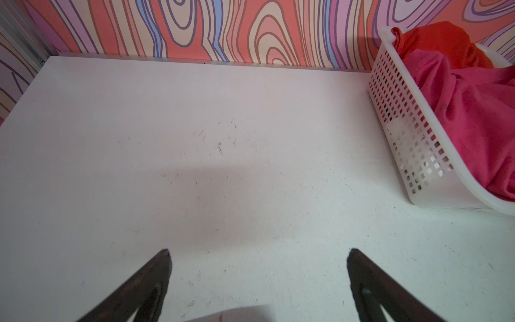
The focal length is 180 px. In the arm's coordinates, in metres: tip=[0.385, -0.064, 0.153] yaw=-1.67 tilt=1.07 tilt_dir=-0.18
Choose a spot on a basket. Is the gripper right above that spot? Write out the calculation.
Basket: at (440, 183)
Where the gripper would land: (239, 277)
Error right in the picture: about 0.258 m
Error up in the picture: about 0.096 m
Picture right, in the arm's axes = (cos(yaw), sin(yaw)) = (cos(-1.67), sin(-1.67)) = (-0.099, -0.995)
Picture up, in the arm's axes = (-sin(yaw), cos(yaw)) = (0.995, -0.099)
Move = error right * picture right + error up * picture up = 0.258 * (-0.099, -0.995) + 0.096 * (0.995, -0.099) = (0.070, -0.266) m
Goal = tip + move = (0.385, -0.064) + (0.070, -0.266) = (0.455, -0.330) m
Length of the move = sqrt(0.070^2 + (-0.266)^2) = 0.275 m
Lined up (within 0.02 m)? 0.275 >= 0.02, so no
